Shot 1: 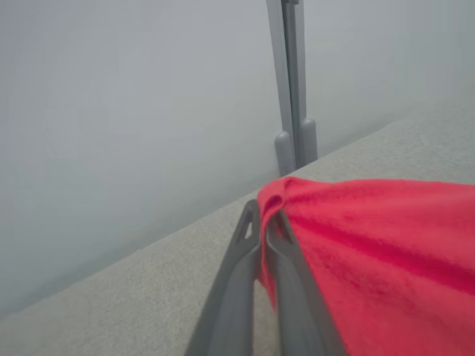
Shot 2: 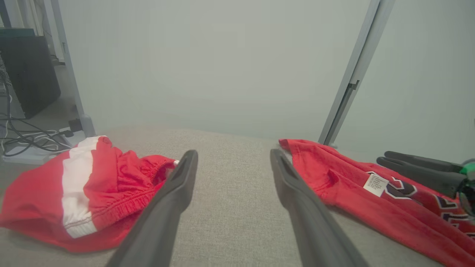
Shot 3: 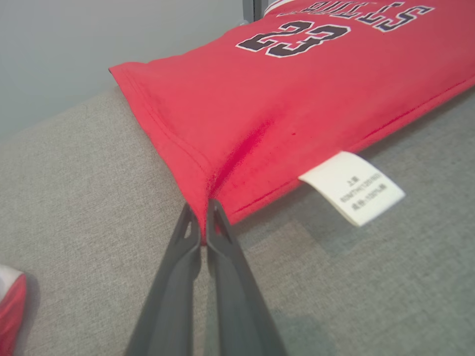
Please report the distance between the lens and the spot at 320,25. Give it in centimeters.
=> 26.1
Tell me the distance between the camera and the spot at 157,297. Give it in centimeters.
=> 5.8
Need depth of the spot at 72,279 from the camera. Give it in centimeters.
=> 13.4
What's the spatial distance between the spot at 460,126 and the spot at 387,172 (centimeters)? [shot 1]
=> 12.7
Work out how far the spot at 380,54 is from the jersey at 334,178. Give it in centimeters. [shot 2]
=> 55.0
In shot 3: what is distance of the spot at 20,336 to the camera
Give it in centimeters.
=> 11.8
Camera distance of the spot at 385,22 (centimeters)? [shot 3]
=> 23.5
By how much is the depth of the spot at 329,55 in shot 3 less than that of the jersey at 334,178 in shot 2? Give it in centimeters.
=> 9.3
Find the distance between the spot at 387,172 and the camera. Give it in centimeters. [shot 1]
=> 22.0
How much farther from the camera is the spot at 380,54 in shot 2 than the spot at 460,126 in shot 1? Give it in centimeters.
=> 33.8
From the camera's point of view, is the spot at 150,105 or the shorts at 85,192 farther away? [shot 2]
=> spot at 150,105
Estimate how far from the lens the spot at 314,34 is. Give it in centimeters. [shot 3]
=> 24.9
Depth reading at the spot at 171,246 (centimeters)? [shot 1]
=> 22.5
